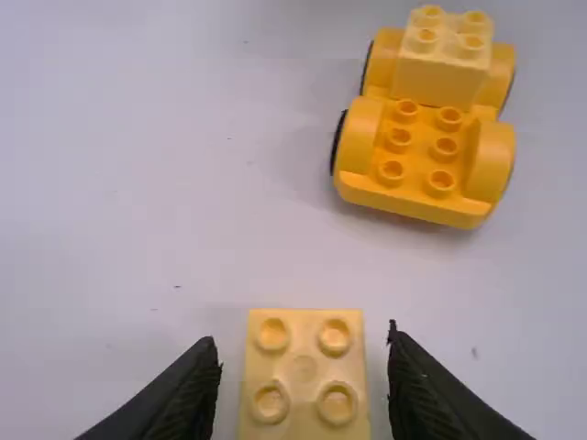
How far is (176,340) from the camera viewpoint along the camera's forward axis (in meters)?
0.116

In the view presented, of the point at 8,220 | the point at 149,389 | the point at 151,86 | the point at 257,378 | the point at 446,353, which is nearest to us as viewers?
the point at 149,389

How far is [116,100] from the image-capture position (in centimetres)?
18.0

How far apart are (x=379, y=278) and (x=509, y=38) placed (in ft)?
0.553

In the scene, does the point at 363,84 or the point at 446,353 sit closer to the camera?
the point at 446,353

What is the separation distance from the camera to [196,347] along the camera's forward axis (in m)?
0.082

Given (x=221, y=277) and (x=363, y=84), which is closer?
(x=221, y=277)

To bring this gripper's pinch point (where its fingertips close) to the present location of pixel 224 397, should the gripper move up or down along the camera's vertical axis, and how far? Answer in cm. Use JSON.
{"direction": "down", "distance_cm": 1.8}

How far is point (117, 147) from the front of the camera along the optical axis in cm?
16.3

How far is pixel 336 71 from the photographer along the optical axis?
0.187m

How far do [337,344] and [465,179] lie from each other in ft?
0.229

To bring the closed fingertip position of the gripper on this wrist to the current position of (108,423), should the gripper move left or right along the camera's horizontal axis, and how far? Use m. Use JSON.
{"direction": "left", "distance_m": 0.031}

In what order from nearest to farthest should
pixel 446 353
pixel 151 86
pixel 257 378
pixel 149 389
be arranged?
pixel 149 389 → pixel 257 378 → pixel 446 353 → pixel 151 86

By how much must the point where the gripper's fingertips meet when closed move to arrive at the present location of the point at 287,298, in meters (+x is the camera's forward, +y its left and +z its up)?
(0.028, 0.005, 0.009)

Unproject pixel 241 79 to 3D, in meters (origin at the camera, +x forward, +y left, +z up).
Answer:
(0.186, 0.031, 0.075)

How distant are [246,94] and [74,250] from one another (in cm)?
10.5

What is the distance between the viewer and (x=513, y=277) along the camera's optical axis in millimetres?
124

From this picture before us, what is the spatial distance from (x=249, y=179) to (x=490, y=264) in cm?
9.8

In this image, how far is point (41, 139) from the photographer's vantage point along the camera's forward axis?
0.547 ft

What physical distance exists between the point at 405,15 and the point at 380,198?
0.153 meters

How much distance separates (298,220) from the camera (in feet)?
0.456

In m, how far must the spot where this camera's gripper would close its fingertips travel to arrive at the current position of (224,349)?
0.032

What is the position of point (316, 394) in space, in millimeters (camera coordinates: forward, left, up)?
(82, -4, -39)

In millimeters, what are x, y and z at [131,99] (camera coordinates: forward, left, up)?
(180, 86, 63)

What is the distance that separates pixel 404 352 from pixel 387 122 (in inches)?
3.45

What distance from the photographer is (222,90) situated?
0.182 m

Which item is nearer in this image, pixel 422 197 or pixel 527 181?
pixel 422 197
